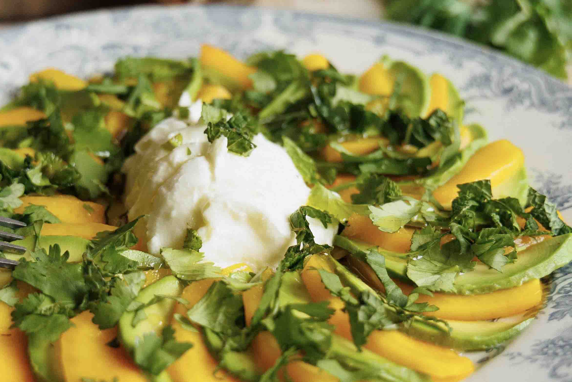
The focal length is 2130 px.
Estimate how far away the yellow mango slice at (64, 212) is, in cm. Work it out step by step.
Endpoints: (18, 211), (105, 216)
Physical size ≈ 3.5 cm
Size in pixels = sqrt((105 - 18)^2 + (216 - 211)^2) = 87 px
Distance = focal length * physical size / size in pixels = 2130 * 3.5 / 87 = 85.7 cm
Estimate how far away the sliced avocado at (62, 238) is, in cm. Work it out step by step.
Endpoints: (38, 240), (90, 240)
Physical size ≈ 2.0 cm
Size in pixels = 90 - 38 = 52 px
Distance = focal length * physical size / size in pixels = 2130 * 2.0 / 52 = 81.9 cm
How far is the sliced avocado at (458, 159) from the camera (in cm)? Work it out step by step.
Endpoints: (423, 185), (482, 126)
Physical size ≈ 3.4 cm
Size in pixels = sqrt((482 - 423)^2 + (185 - 126)^2) = 83 px
Distance = focal length * physical size / size in pixels = 2130 * 3.4 / 83 = 87.3 cm
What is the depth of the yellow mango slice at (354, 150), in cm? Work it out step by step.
Endpoints: (322, 155), (386, 140)
Physical size ≈ 2.8 cm
Size in pixels = sqrt((386 - 322)^2 + (155 - 140)^2) = 66 px
Distance = focal length * physical size / size in pixels = 2130 * 2.8 / 66 = 90.4 cm
